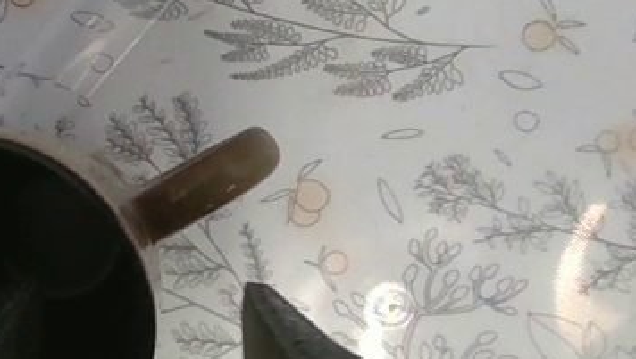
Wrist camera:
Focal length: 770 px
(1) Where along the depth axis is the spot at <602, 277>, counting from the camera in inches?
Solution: 9.3 in
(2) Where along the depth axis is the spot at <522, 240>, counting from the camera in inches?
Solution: 9.1 in
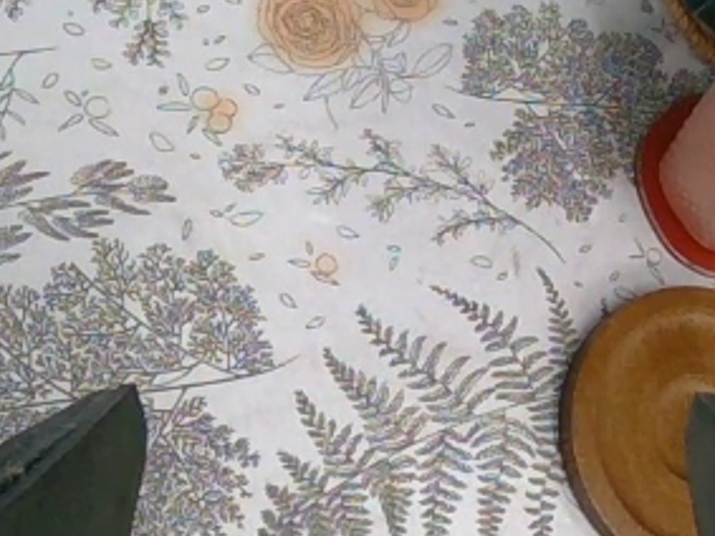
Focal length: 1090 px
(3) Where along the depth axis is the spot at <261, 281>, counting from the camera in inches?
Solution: 14.9 in
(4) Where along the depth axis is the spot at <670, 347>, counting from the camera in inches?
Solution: 15.8 in
